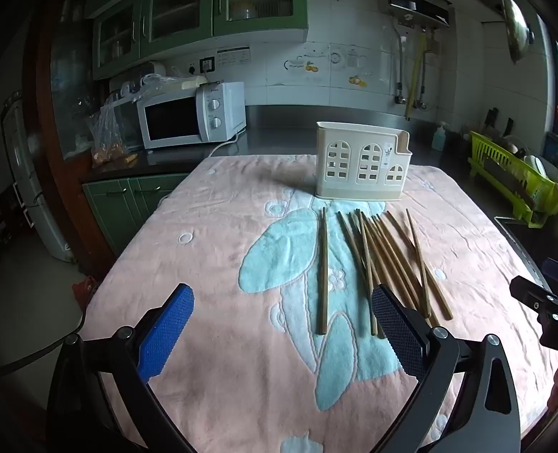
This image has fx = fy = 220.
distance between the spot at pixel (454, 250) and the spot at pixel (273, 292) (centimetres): 32
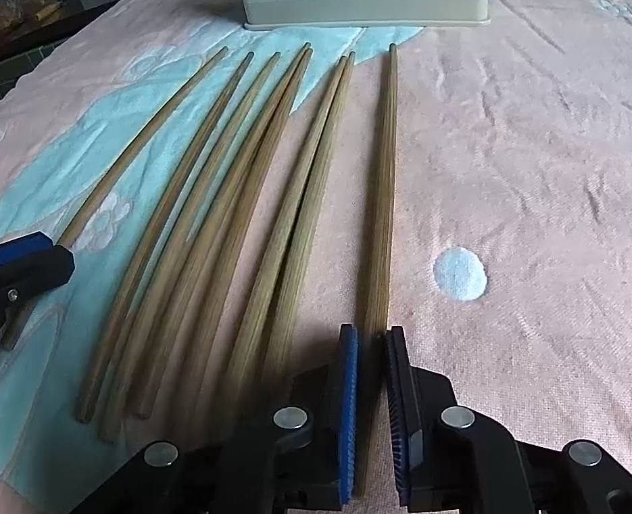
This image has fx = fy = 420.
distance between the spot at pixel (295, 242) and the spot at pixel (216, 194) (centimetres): 5
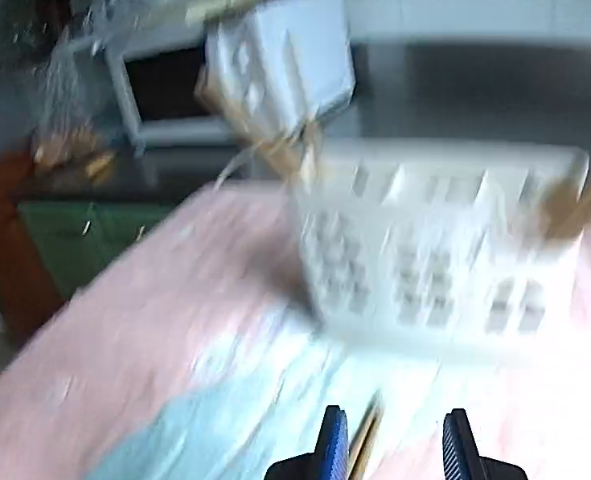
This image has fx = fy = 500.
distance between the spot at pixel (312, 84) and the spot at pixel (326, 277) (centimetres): 66
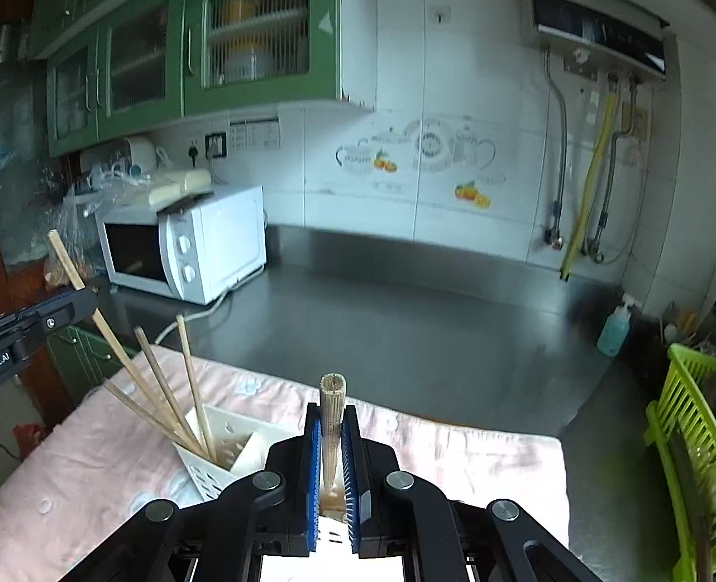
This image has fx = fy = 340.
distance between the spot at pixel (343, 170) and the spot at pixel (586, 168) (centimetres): 68
